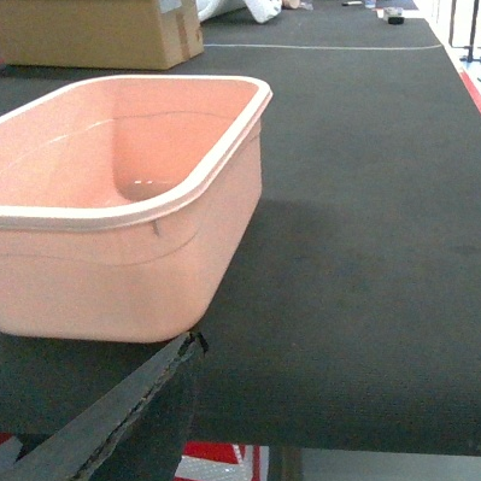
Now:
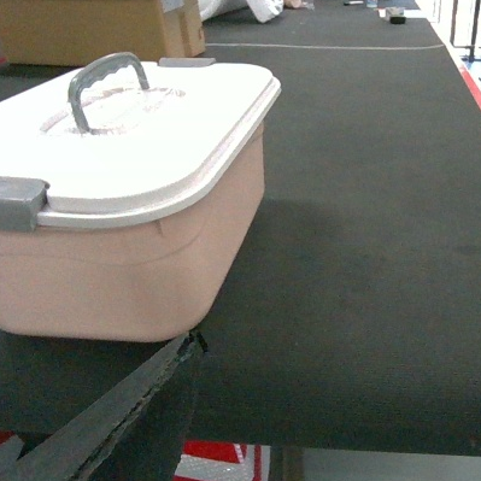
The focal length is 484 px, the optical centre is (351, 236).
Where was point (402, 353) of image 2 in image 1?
[399, 353]
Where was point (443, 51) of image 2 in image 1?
[441, 51]
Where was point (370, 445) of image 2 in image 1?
[368, 445]
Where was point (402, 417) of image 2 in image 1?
[399, 417]
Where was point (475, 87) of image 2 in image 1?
[473, 87]
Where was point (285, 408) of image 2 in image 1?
[282, 408]
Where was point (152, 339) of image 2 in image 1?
[150, 339]
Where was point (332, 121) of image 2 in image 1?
[330, 121]
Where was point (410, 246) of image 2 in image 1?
[408, 246]
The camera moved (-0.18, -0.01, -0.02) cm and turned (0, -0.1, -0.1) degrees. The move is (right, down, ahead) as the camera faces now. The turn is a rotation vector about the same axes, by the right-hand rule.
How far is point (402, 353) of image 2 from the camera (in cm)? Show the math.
Match in image 1: (399, 353)
Lens distortion: small
With the camera's turn undone = (399, 353) rotated by (0, 0.1, 0.1) degrees = (400, 353)
Parallax in x = 400 - 402 = -2 px, too small to triangulate
Depth by eye ≈ 40.4 cm
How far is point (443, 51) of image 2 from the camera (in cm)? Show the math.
Match in image 1: (441, 51)
Lens distortion: small
With the camera's turn undone = (441, 51) rotated by (0, 0.1, 0.1) degrees = (442, 51)
Parallax in x = 442 - 443 = -1 px, too small to triangulate
Depth by eye ≈ 151.0 cm
